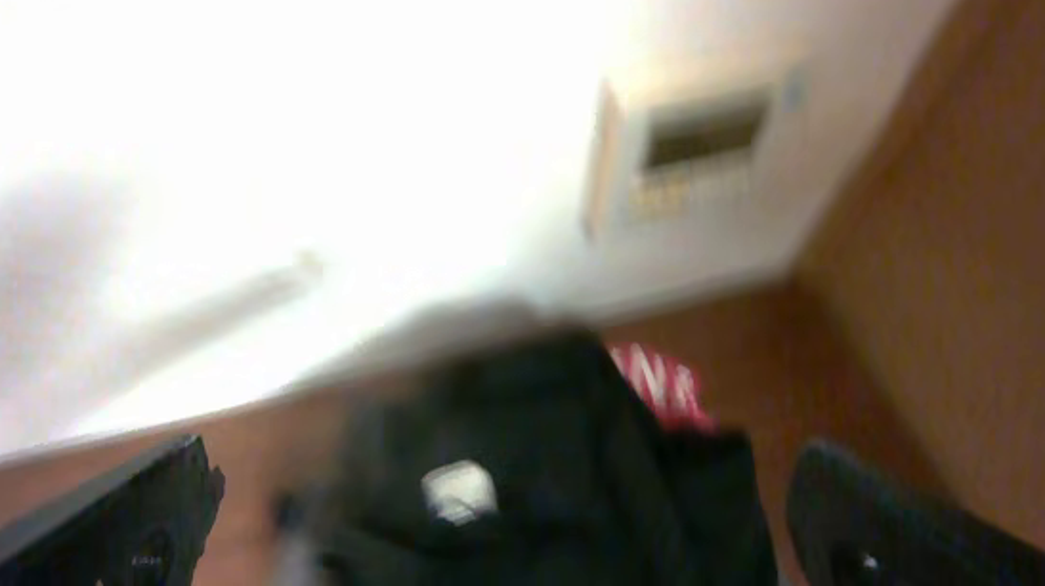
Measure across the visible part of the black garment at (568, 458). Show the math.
Actual size ≈ 25.7 cm
Edge pixels: (348, 458), (751, 458)
Size in pixels = 751 − 348 = 403 px
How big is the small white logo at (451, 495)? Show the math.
Actual size ≈ 3.8 cm
Edge pixels: (429, 503), (491, 482)
Size in pixels = √((491 − 429)² + (503 − 482)²) = 65 px
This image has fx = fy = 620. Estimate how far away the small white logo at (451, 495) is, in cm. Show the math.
Depth = focal length × actual size ÷ size in pixels = 620 × 3.8 ÷ 65 = 36.2 cm
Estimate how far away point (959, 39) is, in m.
0.390
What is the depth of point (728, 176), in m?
0.433
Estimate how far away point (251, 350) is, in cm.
45.6
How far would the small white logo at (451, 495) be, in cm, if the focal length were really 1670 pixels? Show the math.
Depth = focal length × actual size ÷ size in pixels = 1670 × 3.8 ÷ 65 = 97.6 cm
